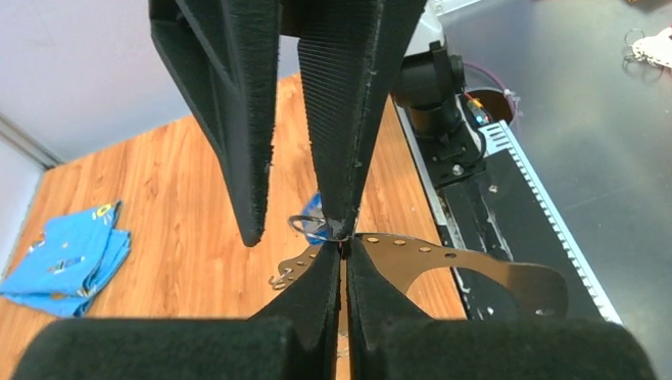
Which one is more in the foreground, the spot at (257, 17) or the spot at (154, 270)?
The spot at (257, 17) is in front.
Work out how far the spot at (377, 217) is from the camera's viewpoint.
Estimated at 56.5 cm.
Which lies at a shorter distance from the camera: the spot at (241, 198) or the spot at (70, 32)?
The spot at (241, 198) is in front.
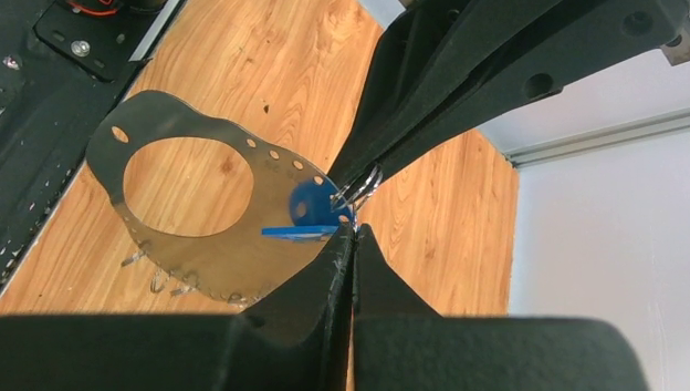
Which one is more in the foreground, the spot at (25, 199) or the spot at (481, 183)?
The spot at (25, 199) is in front.
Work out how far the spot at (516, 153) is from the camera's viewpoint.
Estimated at 99.7 cm.
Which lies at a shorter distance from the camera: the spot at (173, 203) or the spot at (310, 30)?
The spot at (173, 203) is in front.
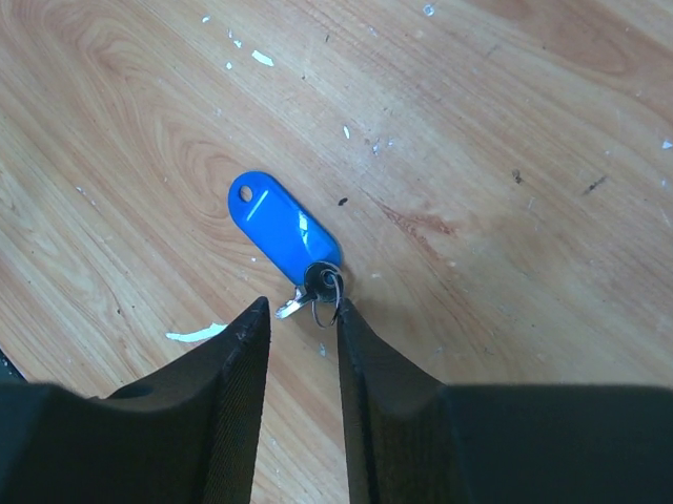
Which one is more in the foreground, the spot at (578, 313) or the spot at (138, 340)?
The spot at (578, 313) is in front.
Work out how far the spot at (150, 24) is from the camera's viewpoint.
Estimated at 16.0 cm.
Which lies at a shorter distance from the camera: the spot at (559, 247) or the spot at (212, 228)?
The spot at (559, 247) is in front.
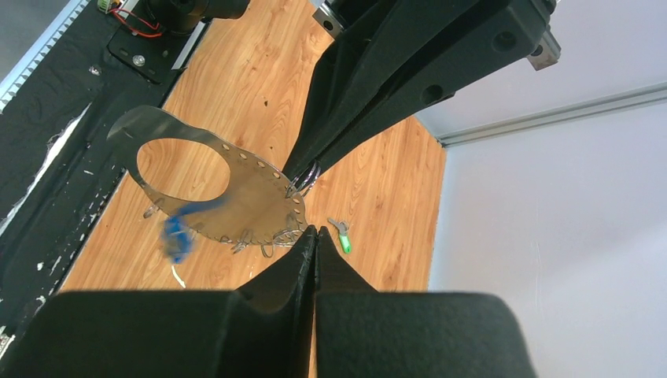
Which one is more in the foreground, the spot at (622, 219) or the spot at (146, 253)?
The spot at (146, 253) is in front.
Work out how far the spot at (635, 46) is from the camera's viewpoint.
Estimated at 64.4 cm.
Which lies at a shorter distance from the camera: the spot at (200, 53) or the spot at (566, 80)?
The spot at (200, 53) is in front.
